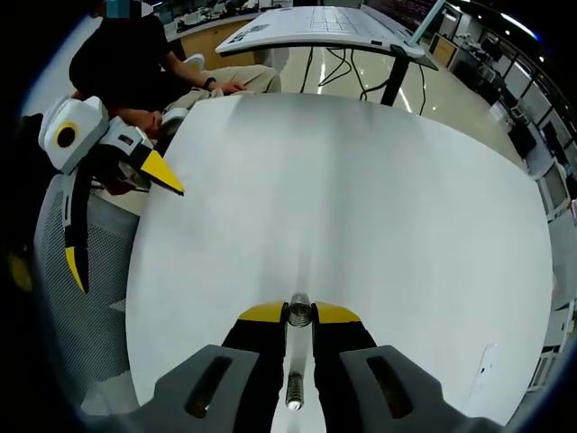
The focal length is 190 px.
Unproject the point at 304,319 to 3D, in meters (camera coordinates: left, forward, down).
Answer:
(-0.005, 0.107, 0.061)

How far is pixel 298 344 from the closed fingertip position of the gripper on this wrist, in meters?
0.08

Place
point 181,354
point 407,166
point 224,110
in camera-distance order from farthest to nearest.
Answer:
point 224,110
point 407,166
point 181,354

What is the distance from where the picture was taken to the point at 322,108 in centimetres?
27.9

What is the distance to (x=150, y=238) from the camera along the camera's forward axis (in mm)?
208

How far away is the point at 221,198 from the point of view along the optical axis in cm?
22.4

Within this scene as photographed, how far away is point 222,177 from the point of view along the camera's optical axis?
235 mm

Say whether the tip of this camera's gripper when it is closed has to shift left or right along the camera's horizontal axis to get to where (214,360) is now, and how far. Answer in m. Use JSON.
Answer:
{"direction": "left", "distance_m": 0.032}

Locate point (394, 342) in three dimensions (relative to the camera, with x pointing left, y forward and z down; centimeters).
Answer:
(-11.1, 16.4, 13.8)

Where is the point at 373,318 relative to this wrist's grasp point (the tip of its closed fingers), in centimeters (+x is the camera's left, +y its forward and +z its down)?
(-8.0, 5.0, 4.4)

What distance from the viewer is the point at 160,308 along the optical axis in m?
0.18

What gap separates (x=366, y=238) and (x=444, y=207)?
0.14 m

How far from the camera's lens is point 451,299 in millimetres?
174

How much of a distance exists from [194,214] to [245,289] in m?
0.12

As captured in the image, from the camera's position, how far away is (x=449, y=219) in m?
0.21

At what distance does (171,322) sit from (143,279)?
0.07 metres

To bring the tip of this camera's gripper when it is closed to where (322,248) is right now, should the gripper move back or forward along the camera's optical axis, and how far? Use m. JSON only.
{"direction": "forward", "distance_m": 0.077}

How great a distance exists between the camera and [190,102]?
0.47m

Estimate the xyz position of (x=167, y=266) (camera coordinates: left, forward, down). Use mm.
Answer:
(162, 195, 57)

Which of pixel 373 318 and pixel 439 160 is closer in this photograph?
pixel 373 318

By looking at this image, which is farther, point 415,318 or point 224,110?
point 224,110

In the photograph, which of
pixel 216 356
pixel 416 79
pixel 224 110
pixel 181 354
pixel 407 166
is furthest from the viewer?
pixel 416 79

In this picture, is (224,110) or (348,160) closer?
(348,160)

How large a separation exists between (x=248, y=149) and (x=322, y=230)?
152mm

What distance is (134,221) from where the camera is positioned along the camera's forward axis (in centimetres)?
21.6

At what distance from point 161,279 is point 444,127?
1.842ft

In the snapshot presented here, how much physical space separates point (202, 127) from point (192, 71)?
1.982 ft
